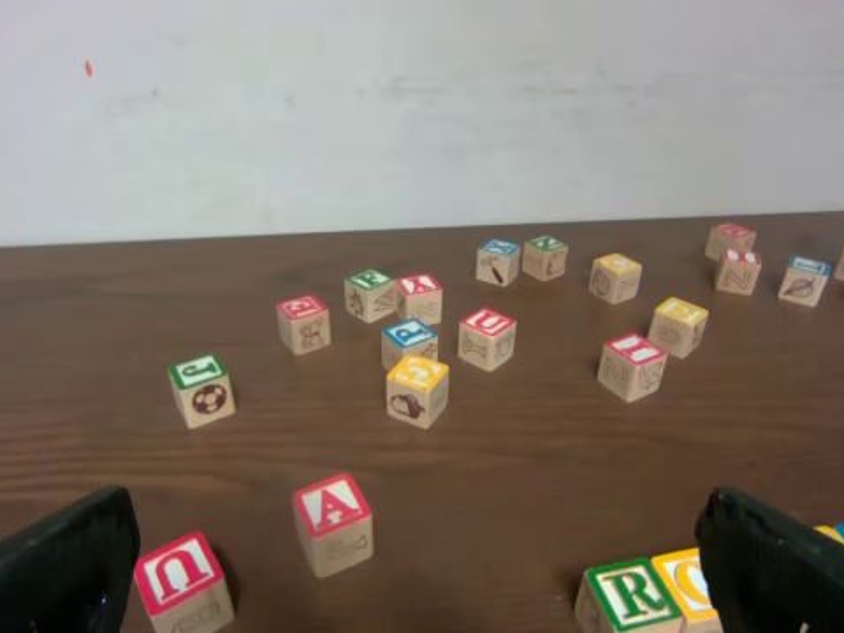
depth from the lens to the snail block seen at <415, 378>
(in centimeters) 34.9 cm.
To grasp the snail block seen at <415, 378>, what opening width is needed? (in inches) 1.5 in.
